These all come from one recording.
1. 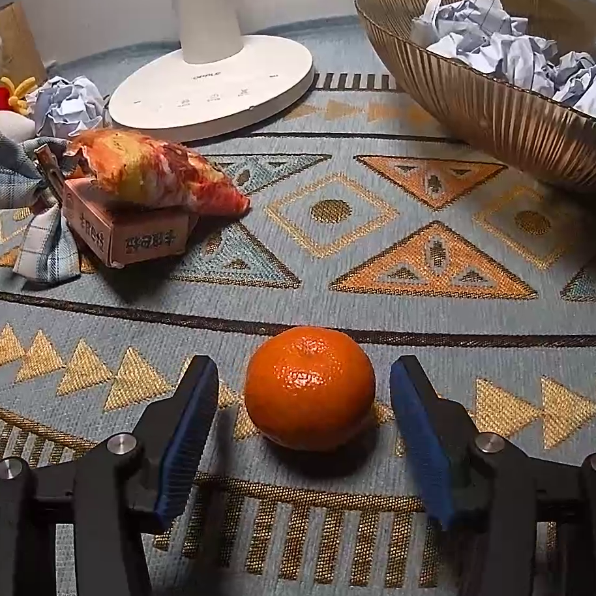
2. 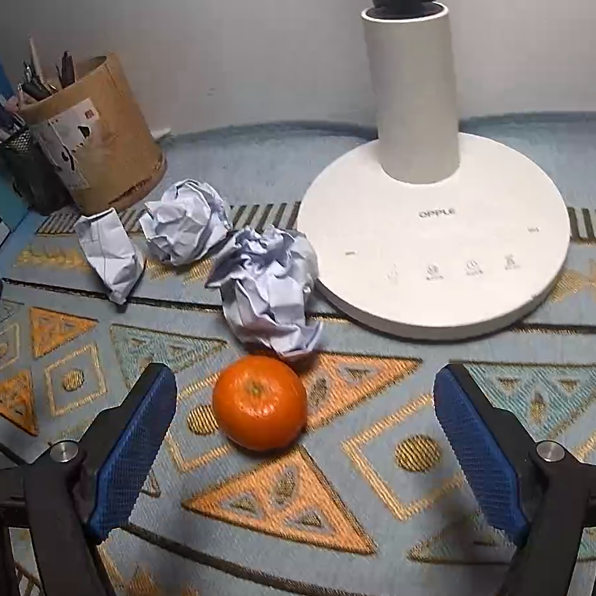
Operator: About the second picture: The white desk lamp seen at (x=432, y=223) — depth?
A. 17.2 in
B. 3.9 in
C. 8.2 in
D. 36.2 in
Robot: C. 8.2 in
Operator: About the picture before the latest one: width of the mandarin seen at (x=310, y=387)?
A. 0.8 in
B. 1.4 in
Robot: B. 1.4 in
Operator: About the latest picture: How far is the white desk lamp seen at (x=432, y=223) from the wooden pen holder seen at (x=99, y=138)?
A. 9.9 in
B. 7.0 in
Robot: A. 9.9 in
